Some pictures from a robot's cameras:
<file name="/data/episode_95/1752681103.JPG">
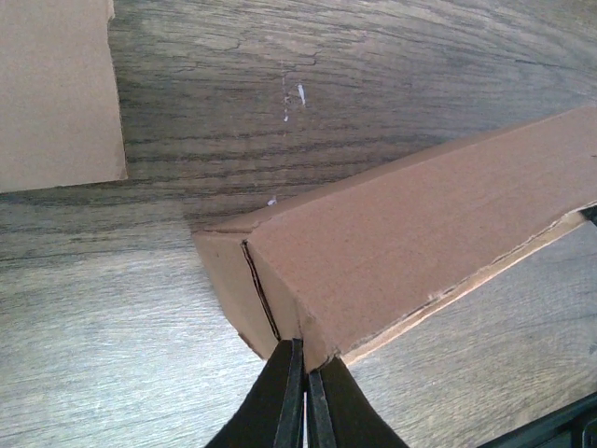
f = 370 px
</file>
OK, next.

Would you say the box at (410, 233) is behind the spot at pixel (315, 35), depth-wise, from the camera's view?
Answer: No
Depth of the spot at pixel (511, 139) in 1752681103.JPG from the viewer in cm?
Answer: About 16.6 cm
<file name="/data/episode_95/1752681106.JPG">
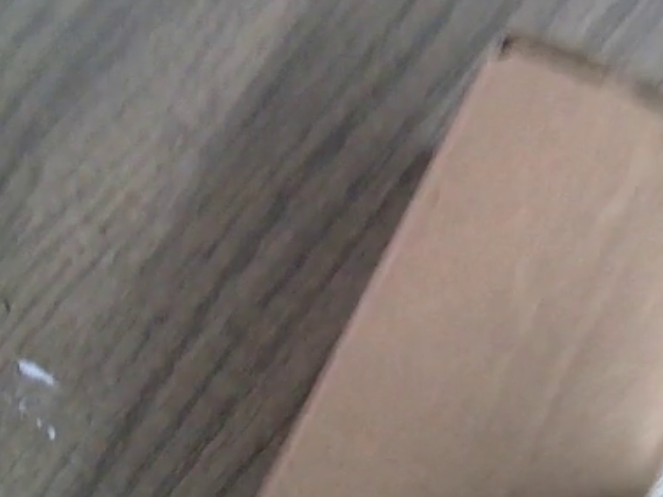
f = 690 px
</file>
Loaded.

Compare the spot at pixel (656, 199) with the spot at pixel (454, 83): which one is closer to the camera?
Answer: The spot at pixel (656, 199)
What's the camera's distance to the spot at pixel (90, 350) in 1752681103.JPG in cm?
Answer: About 16.9 cm
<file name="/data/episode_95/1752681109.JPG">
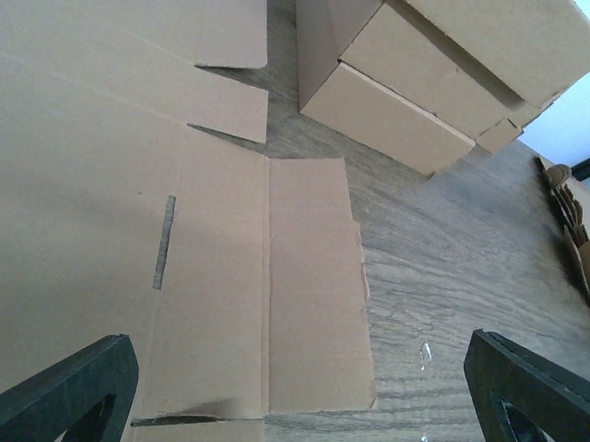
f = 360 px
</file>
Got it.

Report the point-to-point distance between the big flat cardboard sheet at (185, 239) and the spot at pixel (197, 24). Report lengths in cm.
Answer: About 20.0 cm
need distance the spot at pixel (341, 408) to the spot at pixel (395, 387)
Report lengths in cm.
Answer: About 7.5 cm
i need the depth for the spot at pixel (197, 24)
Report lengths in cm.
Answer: About 30.0 cm
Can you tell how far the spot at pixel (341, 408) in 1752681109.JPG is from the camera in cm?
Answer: About 18.8 cm
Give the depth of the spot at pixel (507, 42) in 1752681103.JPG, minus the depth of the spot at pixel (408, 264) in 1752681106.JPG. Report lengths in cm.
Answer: 17.3 cm
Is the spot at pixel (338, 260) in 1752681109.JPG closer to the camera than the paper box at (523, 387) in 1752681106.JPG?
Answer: No
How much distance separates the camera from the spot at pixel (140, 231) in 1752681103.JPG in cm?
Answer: About 17.6 cm
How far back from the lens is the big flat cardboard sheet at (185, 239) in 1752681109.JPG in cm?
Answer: About 21.0 cm
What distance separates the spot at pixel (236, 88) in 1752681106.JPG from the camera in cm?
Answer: About 20.0 cm
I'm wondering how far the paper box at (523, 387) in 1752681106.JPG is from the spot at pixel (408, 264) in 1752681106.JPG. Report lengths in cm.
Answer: About 2.5 cm
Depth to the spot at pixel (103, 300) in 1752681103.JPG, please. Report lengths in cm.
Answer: About 17.0 cm
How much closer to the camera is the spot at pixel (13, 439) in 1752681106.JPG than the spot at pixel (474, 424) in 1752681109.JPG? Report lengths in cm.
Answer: 7.5 cm
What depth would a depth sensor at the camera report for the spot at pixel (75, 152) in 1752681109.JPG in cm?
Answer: About 19.7 cm
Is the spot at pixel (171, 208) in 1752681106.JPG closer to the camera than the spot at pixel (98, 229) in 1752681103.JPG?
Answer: No
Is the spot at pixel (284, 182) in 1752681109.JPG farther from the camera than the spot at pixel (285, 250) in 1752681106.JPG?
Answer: Yes
